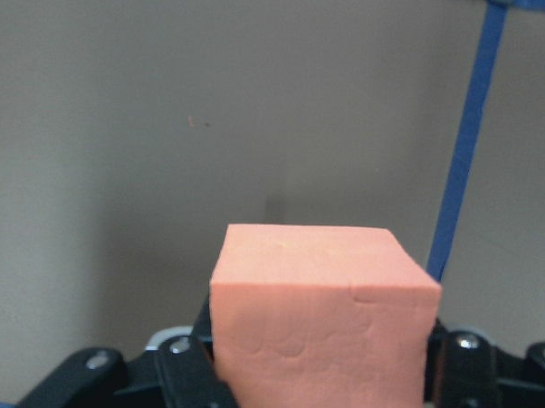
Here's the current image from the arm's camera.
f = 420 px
Where along the depth axis is pixel (183, 116), counting from the camera?
[a] 7.8 in
[b] 16.9 in
[c] 36.7 in
Answer: a
Estimate the distance from the camera to pixel (530, 209).
[a] 5.0 in
[b] 8.3 in
[c] 13.8 in
Answer: b
Looking at this photo, is pixel (264, 244) farther from the camera than pixel (251, 213)?
[a] Yes
[b] No
Answer: b
What's the z-distance of pixel (196, 336) from the camera?
[a] 4.4 in
[b] 7.8 in
Answer: a
